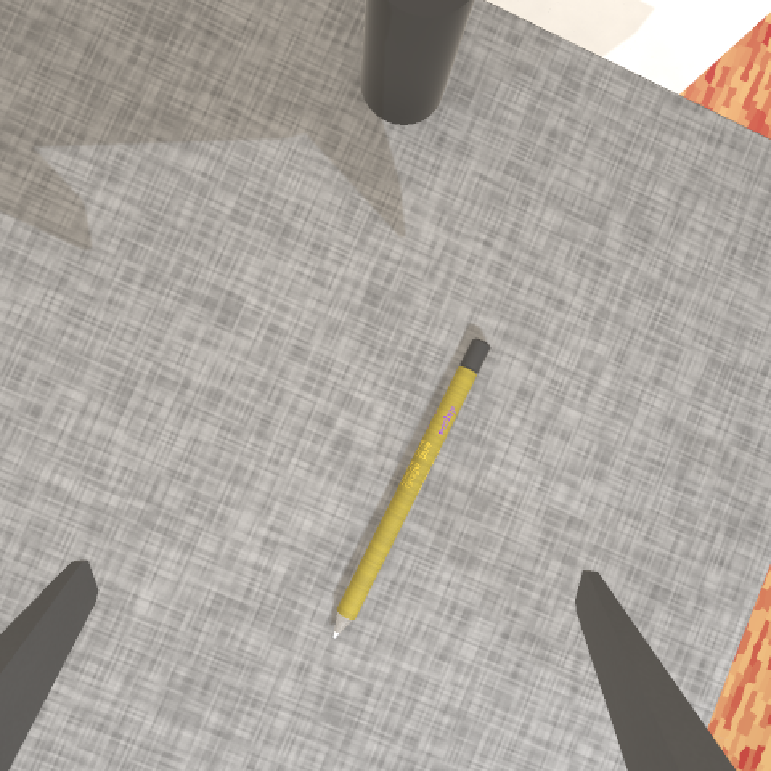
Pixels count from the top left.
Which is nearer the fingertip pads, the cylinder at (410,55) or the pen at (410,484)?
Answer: the pen
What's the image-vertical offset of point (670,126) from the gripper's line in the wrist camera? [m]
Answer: 0.083 m up
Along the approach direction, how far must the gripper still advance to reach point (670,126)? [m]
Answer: 0.190 m
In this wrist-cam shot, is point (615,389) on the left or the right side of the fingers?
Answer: right
